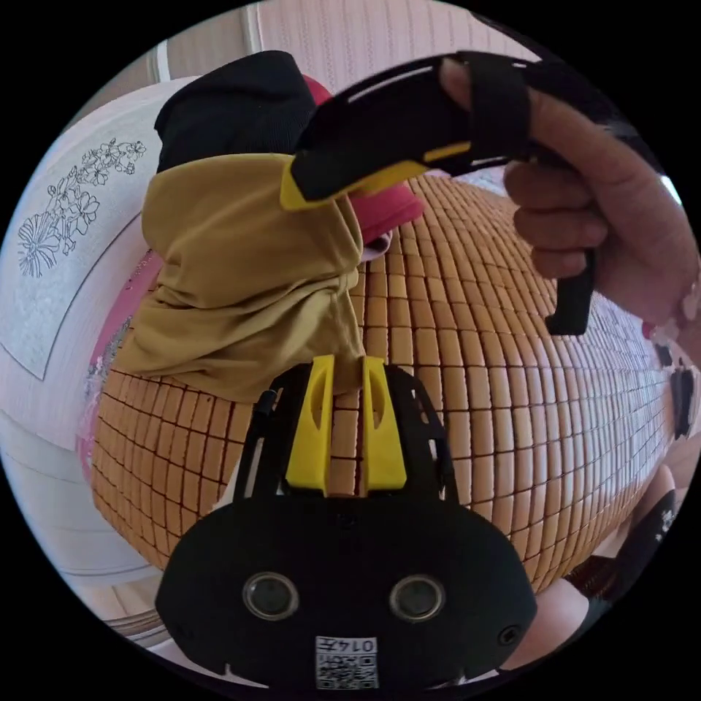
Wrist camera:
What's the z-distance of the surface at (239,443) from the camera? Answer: I'd estimate 15.4 cm.
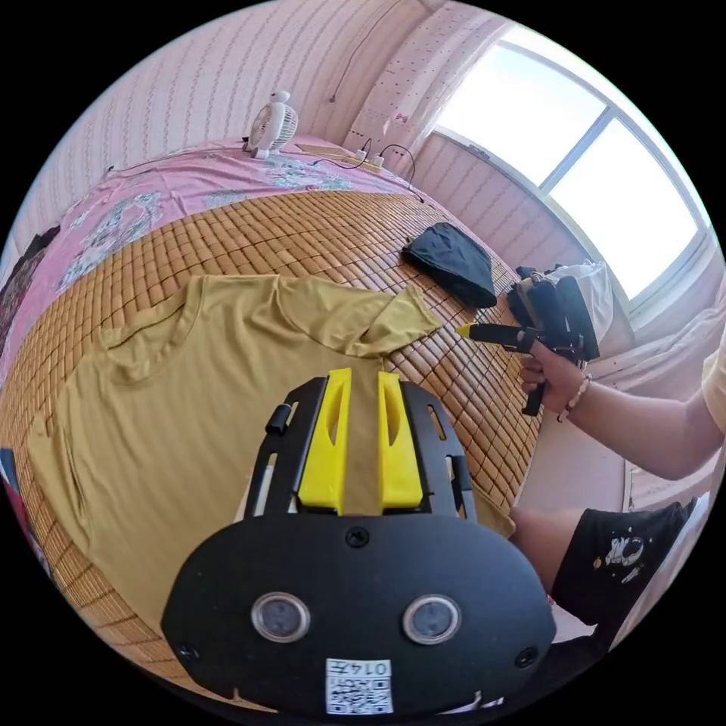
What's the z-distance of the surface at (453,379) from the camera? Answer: I'd estimate 32.0 cm.
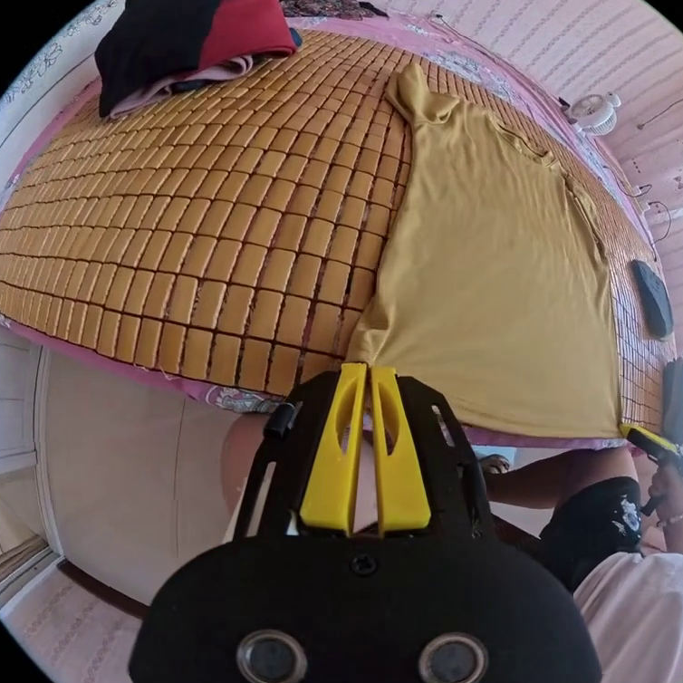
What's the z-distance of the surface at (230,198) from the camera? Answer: I'd estimate 21.1 cm.
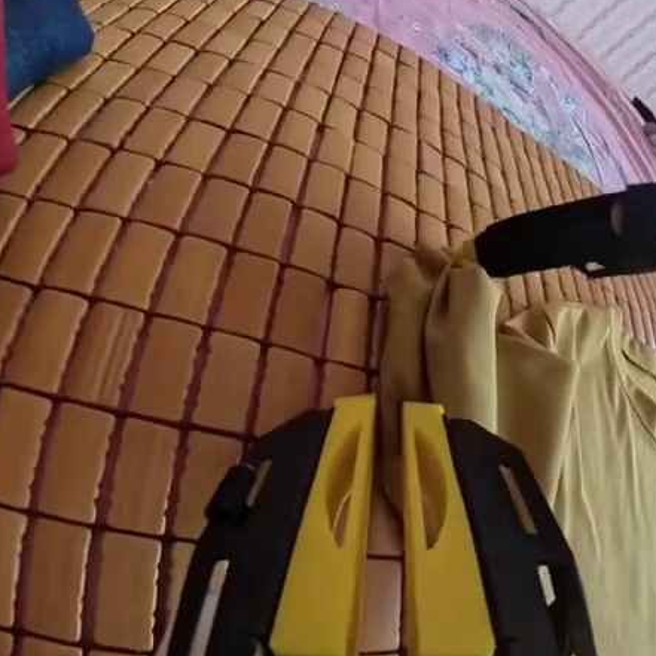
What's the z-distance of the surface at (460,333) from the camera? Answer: I'd estimate 17.2 cm.
